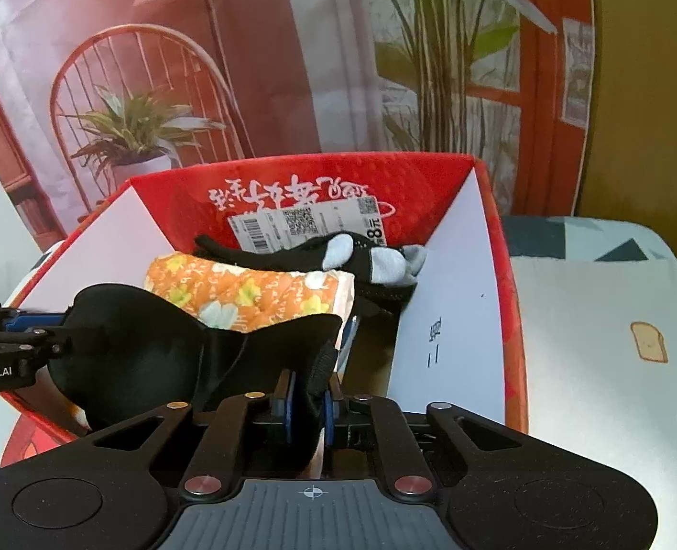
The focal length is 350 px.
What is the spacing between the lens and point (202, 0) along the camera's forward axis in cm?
35.8

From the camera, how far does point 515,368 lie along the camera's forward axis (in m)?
0.110

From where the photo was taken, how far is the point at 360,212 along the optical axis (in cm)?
27.0

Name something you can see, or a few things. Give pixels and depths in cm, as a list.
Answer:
- barcode label (307, 225): 28.9 cm
- box (493, 269): 15.4 cm

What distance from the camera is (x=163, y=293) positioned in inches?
9.54

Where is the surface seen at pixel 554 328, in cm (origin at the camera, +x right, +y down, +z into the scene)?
(18.8, 4.3, 26.7)

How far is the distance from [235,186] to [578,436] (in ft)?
1.074

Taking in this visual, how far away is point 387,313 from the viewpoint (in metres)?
0.274

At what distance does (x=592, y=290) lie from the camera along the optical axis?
29.1 cm

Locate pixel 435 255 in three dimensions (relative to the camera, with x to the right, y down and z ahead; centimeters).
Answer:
(6.8, -1.4, 24.6)

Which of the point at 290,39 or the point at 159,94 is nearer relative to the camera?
the point at 290,39

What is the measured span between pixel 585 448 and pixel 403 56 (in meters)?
0.459

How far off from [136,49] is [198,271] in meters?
0.437

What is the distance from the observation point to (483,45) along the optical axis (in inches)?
14.15

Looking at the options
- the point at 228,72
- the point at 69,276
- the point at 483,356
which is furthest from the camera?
the point at 228,72

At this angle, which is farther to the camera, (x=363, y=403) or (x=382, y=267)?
(x=382, y=267)

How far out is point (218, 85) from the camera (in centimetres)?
45.3

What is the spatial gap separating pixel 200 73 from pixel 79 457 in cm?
53.4
